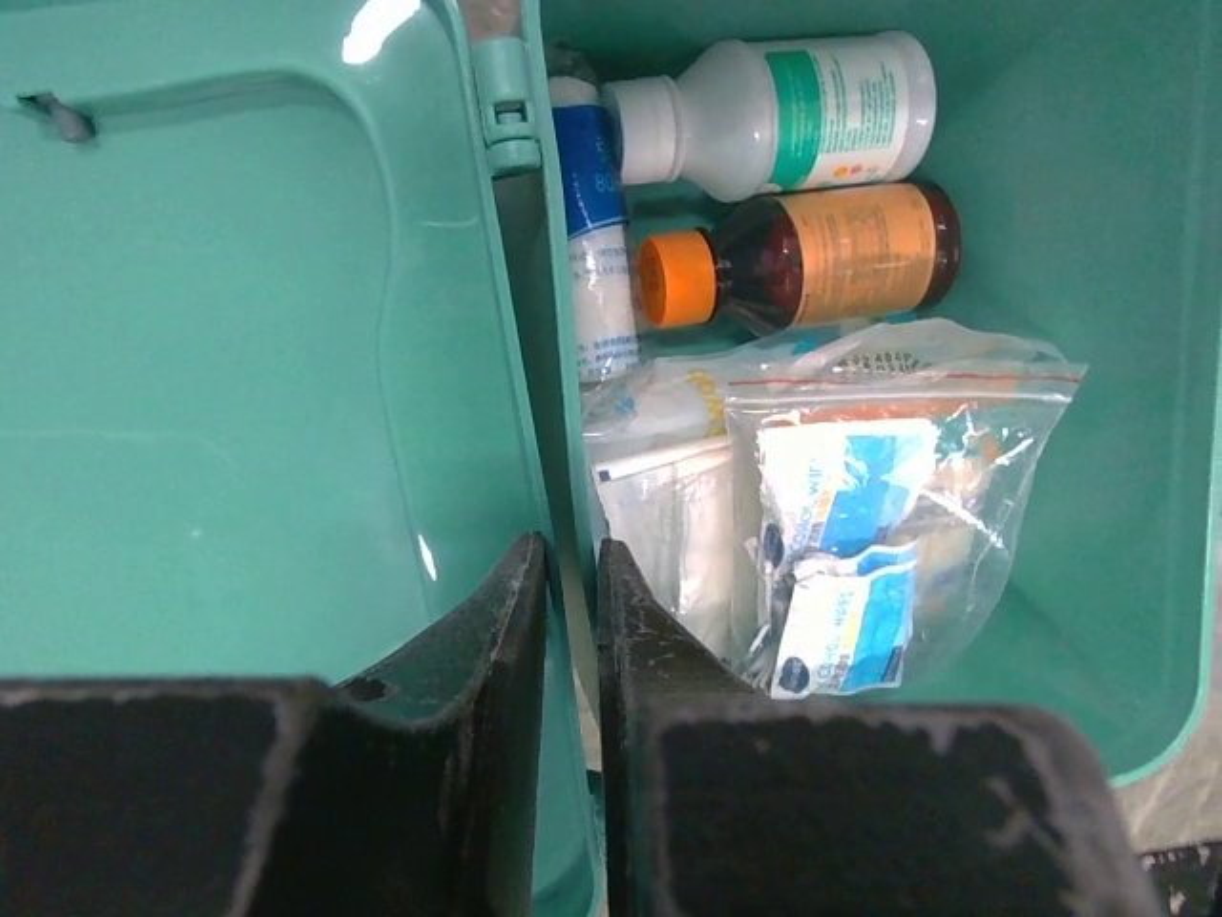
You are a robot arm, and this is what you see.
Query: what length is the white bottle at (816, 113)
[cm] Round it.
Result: 10cm.
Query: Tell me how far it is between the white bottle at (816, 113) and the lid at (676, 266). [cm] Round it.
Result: 6cm.
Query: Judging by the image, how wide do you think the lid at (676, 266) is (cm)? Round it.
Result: 2cm.
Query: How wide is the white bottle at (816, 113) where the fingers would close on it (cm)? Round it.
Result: 4cm.
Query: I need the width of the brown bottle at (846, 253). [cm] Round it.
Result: 4cm.
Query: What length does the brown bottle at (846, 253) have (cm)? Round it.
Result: 10cm.
